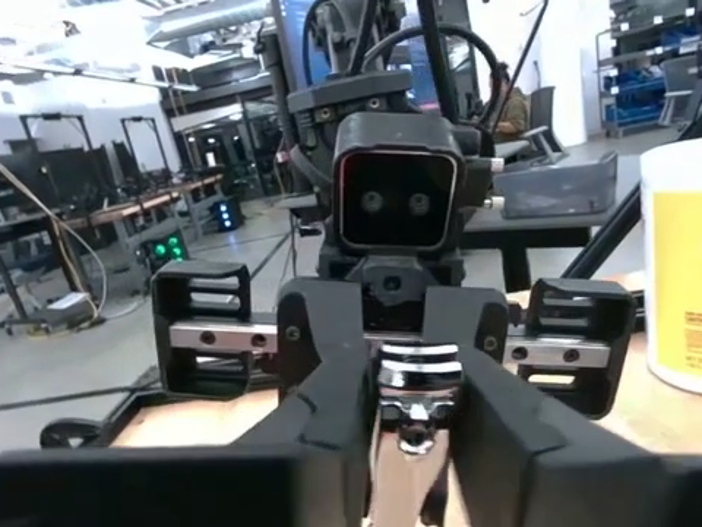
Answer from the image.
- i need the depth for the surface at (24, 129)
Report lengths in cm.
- 487.5 centimeters
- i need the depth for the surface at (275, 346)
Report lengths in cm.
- 18.8 centimeters
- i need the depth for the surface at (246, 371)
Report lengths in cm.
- 19.7 centimeters
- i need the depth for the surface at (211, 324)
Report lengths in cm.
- 19.1 centimeters
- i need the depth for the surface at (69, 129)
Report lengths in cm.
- 484.6 centimeters
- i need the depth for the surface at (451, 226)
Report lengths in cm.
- 19.4 centimeters
